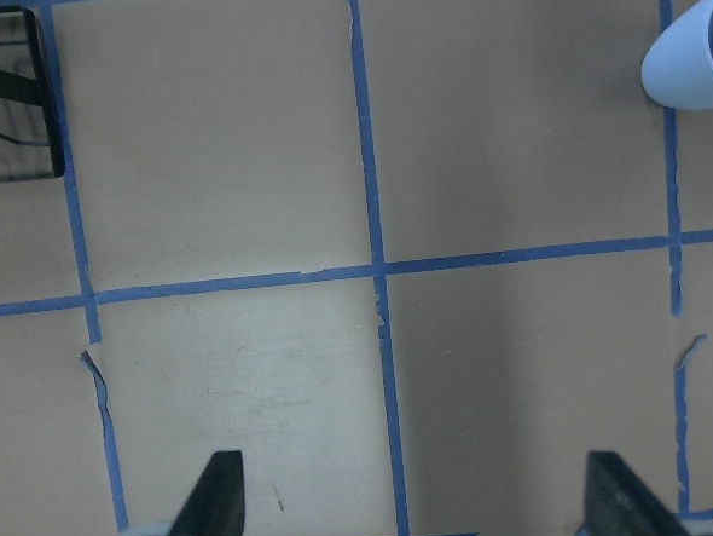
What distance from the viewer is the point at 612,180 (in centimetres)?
44.3

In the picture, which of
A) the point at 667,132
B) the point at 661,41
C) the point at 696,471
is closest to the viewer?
the point at 661,41

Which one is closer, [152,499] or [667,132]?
[667,132]

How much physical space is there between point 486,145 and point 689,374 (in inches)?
9.98

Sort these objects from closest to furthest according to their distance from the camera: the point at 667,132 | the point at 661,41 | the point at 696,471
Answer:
the point at 661,41
the point at 667,132
the point at 696,471

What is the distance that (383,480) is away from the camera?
0.476m

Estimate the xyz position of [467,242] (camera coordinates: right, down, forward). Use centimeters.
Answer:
(8.9, -2.1, 45.1)

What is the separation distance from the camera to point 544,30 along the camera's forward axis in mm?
431

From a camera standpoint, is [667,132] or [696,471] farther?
[696,471]

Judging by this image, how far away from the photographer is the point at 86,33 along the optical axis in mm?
440

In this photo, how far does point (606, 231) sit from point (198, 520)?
41.5 centimetres

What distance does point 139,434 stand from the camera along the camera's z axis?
477 mm

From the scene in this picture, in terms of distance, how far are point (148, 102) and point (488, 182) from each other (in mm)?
278

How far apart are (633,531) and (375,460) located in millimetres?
374

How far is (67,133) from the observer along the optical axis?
1.476 ft

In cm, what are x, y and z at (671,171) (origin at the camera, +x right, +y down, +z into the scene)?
(25.1, -7.7, 44.1)

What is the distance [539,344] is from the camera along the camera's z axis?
45.9 centimetres

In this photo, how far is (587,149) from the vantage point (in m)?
0.441

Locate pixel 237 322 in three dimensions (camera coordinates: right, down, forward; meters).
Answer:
(-0.098, 0.045, 0.464)

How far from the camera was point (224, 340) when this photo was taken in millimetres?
466

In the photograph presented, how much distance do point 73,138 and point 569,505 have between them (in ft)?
1.671

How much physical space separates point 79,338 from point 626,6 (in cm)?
51.2
